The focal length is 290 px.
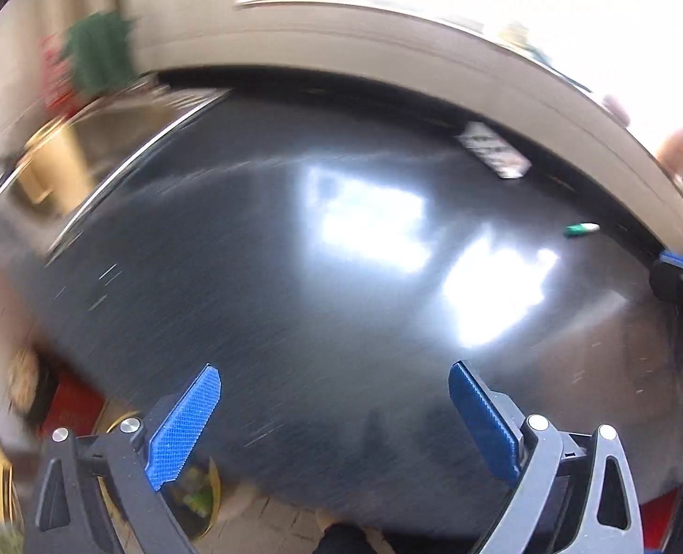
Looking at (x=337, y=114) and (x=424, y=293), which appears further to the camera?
(x=337, y=114)

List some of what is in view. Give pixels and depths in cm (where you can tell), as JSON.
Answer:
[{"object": "yellow-rimmed trash bin", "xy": [204, 496]}, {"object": "dark glossy countertop", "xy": [284, 284], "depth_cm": 21.6}]

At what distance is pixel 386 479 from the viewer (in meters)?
0.15

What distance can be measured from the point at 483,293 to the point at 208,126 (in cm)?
40.7

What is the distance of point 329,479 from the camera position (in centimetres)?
14.6

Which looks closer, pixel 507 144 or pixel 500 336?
pixel 500 336

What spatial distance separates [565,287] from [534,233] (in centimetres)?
7.7

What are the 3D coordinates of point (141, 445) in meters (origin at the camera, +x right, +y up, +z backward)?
(-0.057, -0.048, -0.056)

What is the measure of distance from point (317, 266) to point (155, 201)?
0.19m

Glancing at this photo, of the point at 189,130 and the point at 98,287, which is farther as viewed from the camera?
the point at 189,130

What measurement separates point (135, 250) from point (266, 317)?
0.489 ft

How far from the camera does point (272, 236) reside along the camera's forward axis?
0.24 m

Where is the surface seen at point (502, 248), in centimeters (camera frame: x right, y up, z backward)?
(17.1, 3.1, -26.8)

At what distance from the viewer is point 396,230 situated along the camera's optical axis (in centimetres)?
26.0

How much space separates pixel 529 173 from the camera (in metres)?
0.37

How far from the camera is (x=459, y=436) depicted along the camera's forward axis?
0.548 ft

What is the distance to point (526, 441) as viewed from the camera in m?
0.06

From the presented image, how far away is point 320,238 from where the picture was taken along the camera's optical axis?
0.24 metres
